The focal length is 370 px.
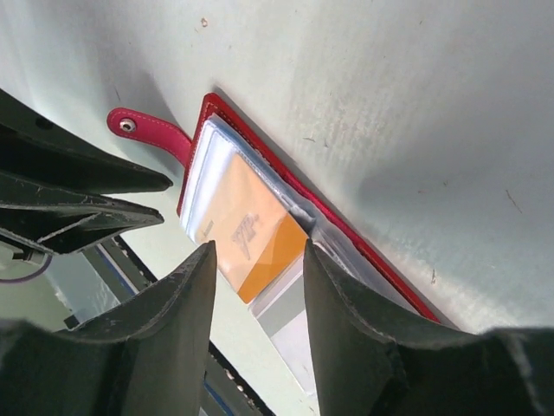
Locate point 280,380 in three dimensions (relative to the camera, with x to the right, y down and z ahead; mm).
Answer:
(2, 119, 258)

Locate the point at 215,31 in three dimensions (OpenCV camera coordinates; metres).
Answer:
(-0.028, -0.079, 0.166)

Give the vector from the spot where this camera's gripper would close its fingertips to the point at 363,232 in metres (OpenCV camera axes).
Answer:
(0.042, -0.007, 0.004)

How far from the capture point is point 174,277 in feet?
0.334

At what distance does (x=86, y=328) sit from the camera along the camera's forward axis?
0.067m

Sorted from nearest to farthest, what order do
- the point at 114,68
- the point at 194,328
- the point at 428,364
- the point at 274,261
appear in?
the point at 428,364, the point at 194,328, the point at 274,261, the point at 114,68

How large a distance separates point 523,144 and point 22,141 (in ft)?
0.785

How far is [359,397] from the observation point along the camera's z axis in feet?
0.213

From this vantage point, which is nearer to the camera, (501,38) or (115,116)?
(501,38)

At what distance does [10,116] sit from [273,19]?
6.36 inches

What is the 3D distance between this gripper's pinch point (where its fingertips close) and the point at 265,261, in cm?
4.3

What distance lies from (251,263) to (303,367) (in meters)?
0.064

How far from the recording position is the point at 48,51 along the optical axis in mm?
313

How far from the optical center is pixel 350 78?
5.12 inches

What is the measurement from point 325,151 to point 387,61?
42 millimetres

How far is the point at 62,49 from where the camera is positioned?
29.0cm

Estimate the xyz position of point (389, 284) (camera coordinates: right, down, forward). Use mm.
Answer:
(45, 31, 153)

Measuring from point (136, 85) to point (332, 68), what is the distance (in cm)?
15.0

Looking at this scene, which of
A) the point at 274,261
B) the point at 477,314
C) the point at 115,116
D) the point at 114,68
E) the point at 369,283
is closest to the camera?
the point at 477,314

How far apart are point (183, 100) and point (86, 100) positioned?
144mm

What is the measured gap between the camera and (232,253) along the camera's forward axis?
0.688 ft

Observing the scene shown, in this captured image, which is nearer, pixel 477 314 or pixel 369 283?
pixel 477 314

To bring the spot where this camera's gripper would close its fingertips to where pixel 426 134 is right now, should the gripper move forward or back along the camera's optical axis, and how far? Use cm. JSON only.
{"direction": "back", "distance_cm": 2.9}

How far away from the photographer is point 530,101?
0.098 meters

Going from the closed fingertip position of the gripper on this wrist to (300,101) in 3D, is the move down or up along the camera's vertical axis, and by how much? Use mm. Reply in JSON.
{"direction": "up", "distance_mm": 59}

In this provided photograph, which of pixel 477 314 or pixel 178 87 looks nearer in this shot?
pixel 477 314

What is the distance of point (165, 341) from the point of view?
0.066 meters
